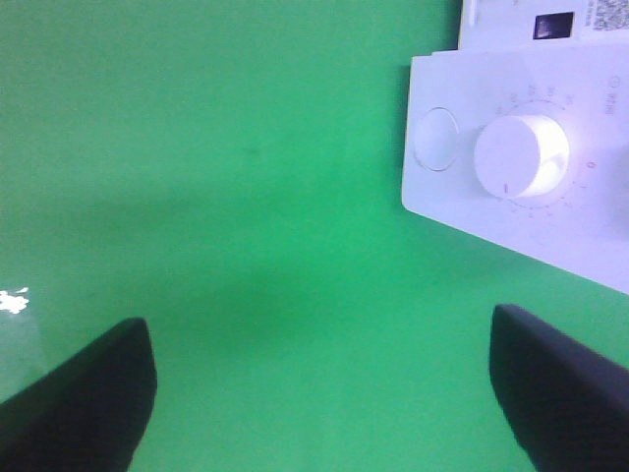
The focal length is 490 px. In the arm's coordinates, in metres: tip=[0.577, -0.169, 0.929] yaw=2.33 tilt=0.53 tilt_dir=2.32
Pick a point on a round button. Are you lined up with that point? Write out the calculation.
Round button: at (435, 141)
Going straight down, the gripper lands at: (144, 178)
Gap right in the image ≈ 0.142 m
Gap up in the image ≈ 0.016 m
Image right, in the arm's axes = (cos(yaw), sin(yaw)) = (cos(2.33), sin(2.33)) = (-0.688, 0.725)
Image up, in the arm's axes = (-sin(yaw), cos(yaw)) = (-0.725, -0.688)
Move = gap right × image right + gap up × image up = 0.142 × (-0.688, 0.725) + 0.016 × (-0.725, -0.688) = (-0.109, 0.092) m
Goal = tip + move = (0.577, -0.169) + (-0.109, 0.092) = (0.468, -0.077) m
Length of the move = √((-0.109)² + 0.092²) = 0.143 m
Lined up (within 0.02 m)? 0.143 ≥ 0.02, so no
